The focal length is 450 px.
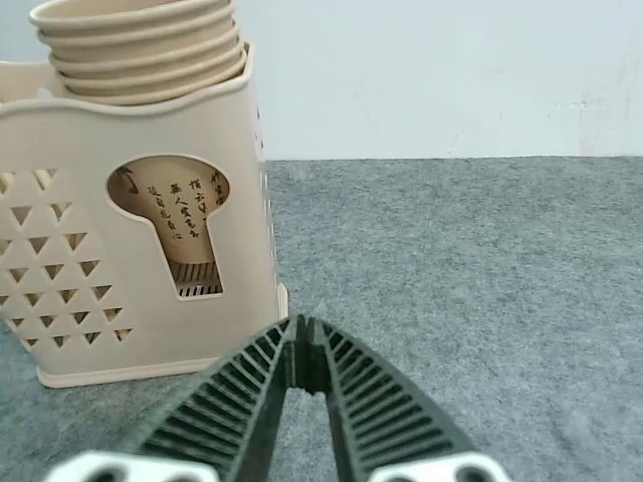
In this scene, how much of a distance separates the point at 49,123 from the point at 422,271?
0.773 feet

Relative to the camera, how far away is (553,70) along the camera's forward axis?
1.331ft

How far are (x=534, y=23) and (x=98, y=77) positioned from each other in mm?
361

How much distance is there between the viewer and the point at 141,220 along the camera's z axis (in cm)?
19.3

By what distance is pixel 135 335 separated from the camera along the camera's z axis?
23.6 centimetres

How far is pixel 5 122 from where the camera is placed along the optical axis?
6.29 inches

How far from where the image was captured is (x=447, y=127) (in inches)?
17.36

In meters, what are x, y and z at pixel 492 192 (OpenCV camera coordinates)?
(0.142, -0.044, 0.402)

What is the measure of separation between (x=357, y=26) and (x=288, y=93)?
8.6 centimetres

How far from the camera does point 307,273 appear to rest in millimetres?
321

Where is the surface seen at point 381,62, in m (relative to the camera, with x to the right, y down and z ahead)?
(0.043, -0.161, 0.409)

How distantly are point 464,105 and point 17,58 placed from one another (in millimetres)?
421

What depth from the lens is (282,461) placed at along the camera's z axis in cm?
21.3

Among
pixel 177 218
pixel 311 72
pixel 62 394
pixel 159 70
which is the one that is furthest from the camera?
pixel 311 72

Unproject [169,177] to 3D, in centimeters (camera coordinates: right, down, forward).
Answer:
(-6.6, -2.6, 18.4)

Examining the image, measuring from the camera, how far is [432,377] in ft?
0.812

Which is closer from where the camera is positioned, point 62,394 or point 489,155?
point 62,394

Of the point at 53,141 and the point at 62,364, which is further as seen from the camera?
the point at 62,364

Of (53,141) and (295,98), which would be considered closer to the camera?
(53,141)

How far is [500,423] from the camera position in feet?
0.737

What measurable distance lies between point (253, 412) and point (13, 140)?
0.469 ft

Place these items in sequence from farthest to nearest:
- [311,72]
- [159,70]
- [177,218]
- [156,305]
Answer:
1. [311,72]
2. [156,305]
3. [177,218]
4. [159,70]

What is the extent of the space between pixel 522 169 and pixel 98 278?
37.7 centimetres
